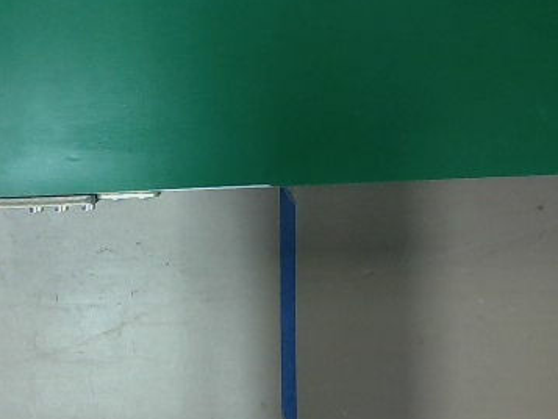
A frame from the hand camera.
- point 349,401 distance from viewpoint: 19.2 in
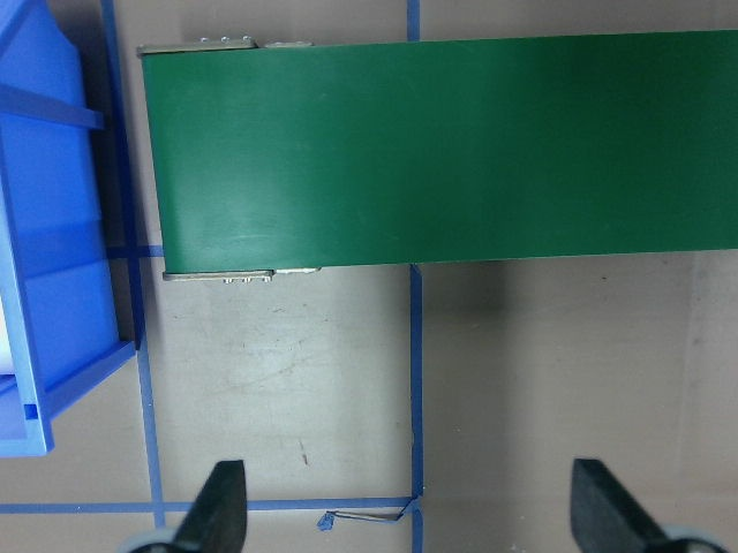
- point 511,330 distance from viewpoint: 18.3 in
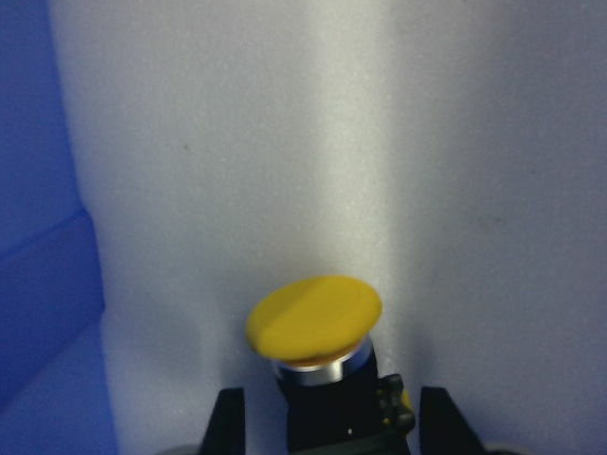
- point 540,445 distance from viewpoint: 6.9 in
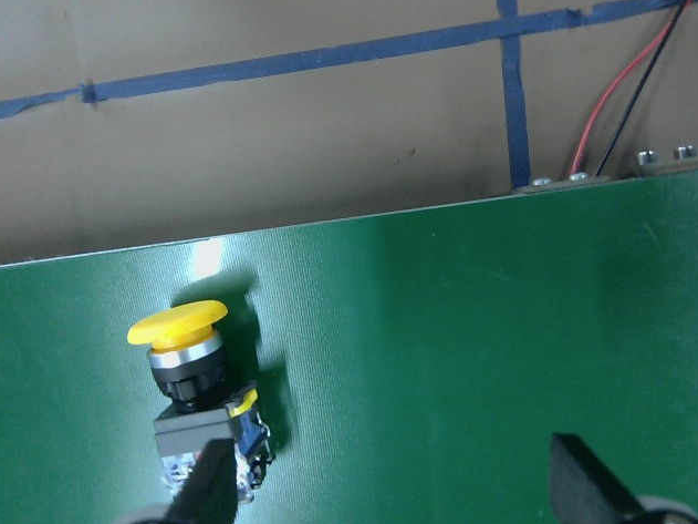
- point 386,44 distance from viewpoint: 10.8 in
